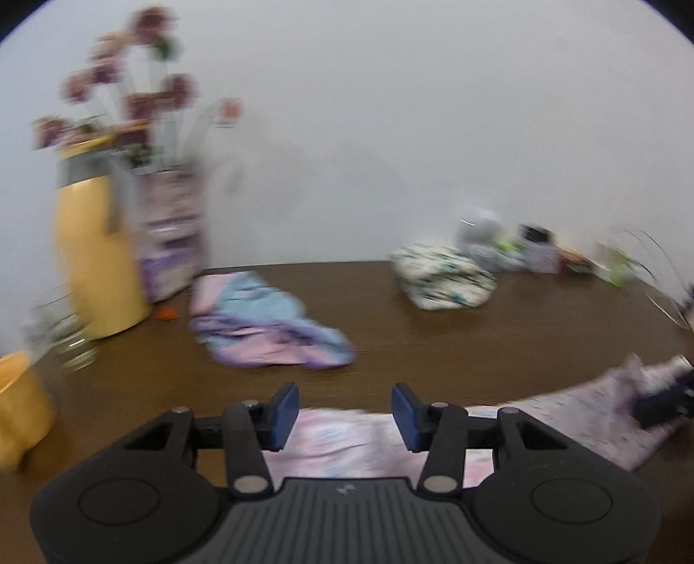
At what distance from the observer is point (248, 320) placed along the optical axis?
0.406 metres

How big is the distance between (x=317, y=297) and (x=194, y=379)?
25.9cm

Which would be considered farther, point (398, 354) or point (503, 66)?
point (503, 66)

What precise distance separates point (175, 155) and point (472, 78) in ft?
2.314

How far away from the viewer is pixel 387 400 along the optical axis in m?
0.308

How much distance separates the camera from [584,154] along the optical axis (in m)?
0.603

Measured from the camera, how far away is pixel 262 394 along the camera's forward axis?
317 mm

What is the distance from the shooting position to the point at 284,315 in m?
0.424

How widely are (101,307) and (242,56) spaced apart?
1.951ft

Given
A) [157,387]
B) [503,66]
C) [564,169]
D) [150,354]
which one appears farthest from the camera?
[564,169]

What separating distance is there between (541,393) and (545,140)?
66.0 cm

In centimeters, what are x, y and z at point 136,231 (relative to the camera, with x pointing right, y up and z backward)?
(-39.7, 15.7, -49.9)

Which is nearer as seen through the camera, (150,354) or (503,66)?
(150,354)

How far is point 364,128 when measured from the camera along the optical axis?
1.994 feet

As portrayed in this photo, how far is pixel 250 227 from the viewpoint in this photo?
69.6cm

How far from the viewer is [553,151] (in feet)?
2.005

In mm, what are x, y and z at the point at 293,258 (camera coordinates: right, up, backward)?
(-123, 130, -731)

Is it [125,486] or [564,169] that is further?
[564,169]

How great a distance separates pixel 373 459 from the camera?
21.8cm

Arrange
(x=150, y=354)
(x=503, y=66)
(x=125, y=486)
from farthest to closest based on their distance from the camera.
(x=503, y=66), (x=150, y=354), (x=125, y=486)

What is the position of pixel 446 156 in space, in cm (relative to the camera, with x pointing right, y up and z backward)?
(22.2, 35.2, -63.4)

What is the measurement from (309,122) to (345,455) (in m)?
0.642

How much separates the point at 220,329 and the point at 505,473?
1.307 feet
